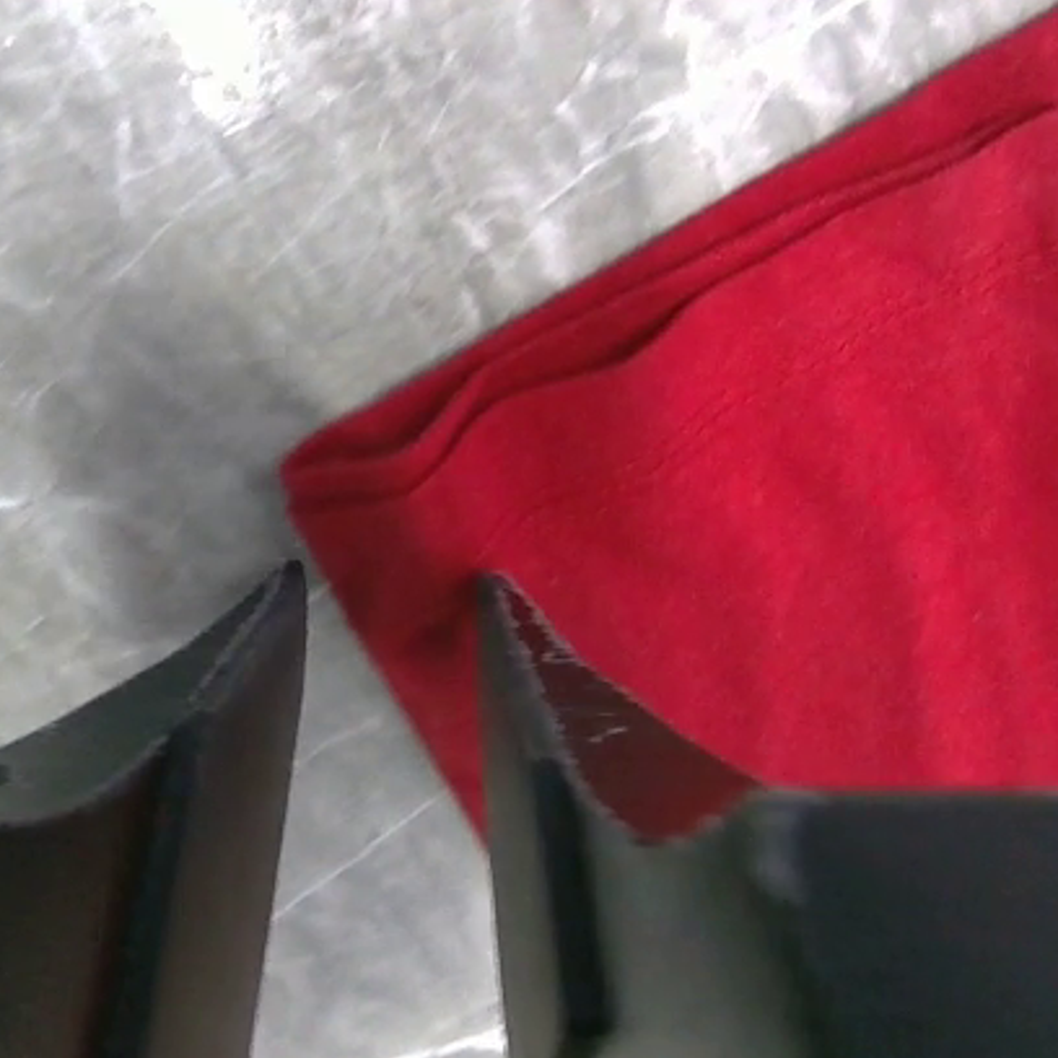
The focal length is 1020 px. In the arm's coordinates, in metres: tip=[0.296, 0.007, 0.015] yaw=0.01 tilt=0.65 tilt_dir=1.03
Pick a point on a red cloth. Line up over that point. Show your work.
Red cloth: at (877, 470)
Spot straight below the gripper: (377, 579)
Gap right in the picture ≈ 0.091 m
Gap up in the picture ≈ 0.008 m
Picture right, in the arm's axes = (cos(yaw), sin(yaw)) = (cos(0.01), sin(0.01)) = (1.000, 0.010)
Picture up, in the arm's axes = (-sin(yaw), cos(yaw)) = (-0.010, 1.000)
Move = gap right · picture right + gap up · picture up = 0.091 · (1.000, 0.010) + 0.008 · (-0.010, 1.000) = (0.091, 0.009) m
Target = tip + move = (0.296, 0.007) + (0.091, 0.009) = (0.387, 0.016) m
Distance to move = √(0.091² + 0.009²) = 0.091 m
Lined up before moving (within 0.02 m)? 0.091 ≥ 0.02, so no
